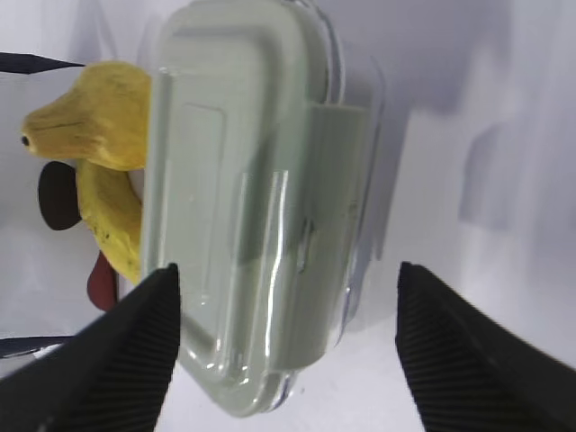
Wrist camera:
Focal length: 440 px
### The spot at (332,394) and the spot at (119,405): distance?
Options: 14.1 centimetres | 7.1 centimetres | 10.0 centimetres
14.1 centimetres

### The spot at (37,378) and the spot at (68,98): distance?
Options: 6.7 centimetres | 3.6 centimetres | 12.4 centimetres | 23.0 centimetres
23.0 centimetres

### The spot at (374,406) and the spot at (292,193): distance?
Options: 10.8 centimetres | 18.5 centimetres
10.8 centimetres

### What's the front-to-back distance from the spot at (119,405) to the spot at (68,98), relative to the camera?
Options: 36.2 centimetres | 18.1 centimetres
18.1 centimetres

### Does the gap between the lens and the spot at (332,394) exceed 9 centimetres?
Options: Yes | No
Yes

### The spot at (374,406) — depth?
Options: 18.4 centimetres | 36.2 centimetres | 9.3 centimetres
18.4 centimetres

